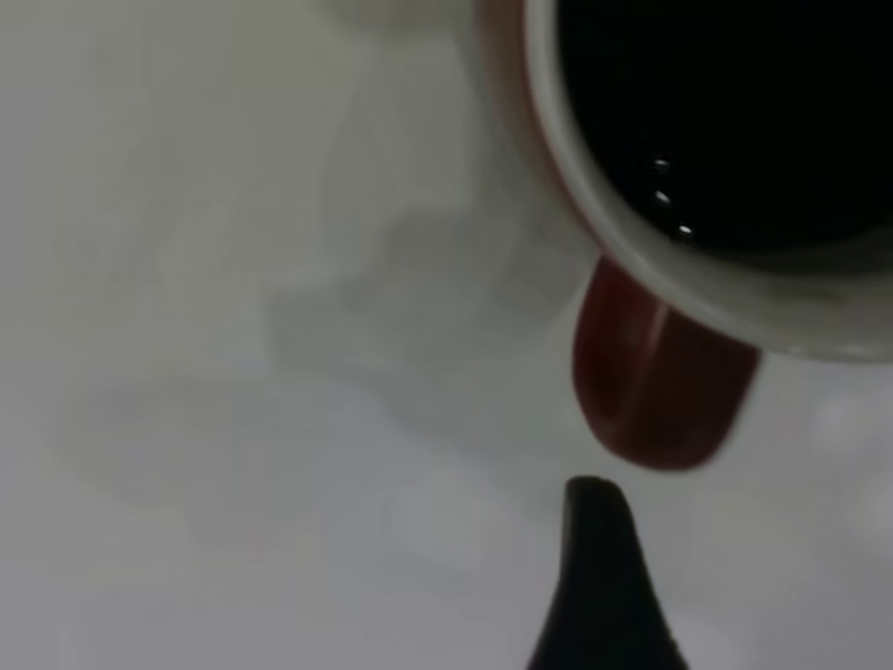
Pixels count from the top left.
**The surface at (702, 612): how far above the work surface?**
0.0 cm

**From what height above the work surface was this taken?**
21.1 cm

